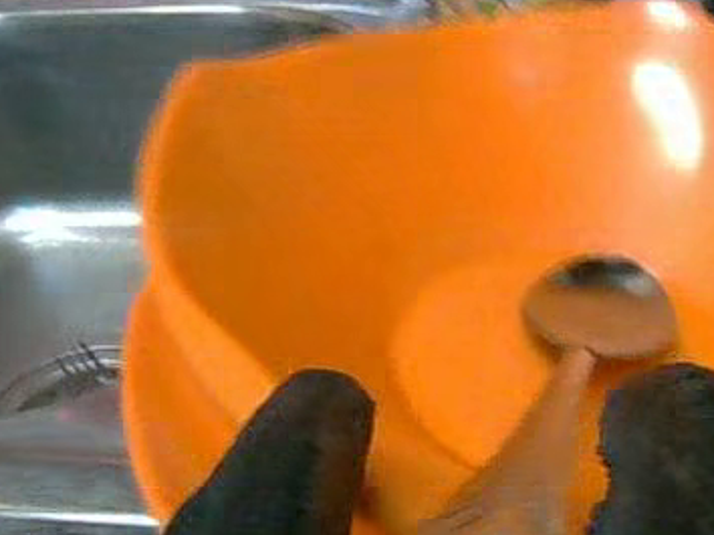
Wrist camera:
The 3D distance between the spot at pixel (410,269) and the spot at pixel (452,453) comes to 2.5 in.
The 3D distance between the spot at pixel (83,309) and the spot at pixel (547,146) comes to 14.6 in.
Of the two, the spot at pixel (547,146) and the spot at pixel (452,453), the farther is the spot at pixel (547,146).
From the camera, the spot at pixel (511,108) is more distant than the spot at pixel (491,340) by 1.5 in.
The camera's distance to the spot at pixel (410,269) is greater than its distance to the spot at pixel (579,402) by 2.2 in.
